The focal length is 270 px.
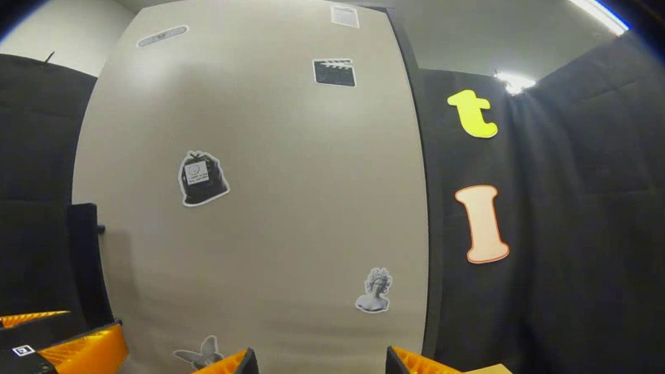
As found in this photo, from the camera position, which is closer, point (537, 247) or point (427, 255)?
point (427, 255)

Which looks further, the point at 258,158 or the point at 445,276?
the point at 445,276

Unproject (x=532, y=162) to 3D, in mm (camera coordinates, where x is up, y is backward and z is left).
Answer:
(154, -833, -784)

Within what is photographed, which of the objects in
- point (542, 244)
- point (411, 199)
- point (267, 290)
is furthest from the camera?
point (542, 244)

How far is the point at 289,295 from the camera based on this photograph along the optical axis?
0.754ft

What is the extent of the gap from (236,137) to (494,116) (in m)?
1.11

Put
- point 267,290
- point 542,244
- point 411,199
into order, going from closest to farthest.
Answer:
point 267,290
point 411,199
point 542,244

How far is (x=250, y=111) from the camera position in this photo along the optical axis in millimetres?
267

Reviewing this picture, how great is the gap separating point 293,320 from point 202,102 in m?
0.28

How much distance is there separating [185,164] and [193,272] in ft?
0.41

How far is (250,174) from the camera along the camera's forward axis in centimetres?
25.1

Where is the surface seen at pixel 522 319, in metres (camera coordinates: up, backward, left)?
(-0.498, -0.672, -0.716)

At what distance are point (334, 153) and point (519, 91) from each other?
1242mm

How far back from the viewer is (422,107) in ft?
0.97

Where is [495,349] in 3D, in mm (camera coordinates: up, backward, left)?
(-618, -652, -610)

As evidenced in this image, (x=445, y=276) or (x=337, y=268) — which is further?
(x=445, y=276)

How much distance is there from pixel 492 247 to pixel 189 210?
89.5 cm

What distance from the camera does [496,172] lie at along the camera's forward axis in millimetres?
871

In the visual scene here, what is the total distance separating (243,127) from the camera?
0.26 metres

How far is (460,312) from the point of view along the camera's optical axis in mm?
704

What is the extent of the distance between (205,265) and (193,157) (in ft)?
0.41

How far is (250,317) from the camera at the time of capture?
21.8cm

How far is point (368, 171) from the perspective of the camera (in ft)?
0.89
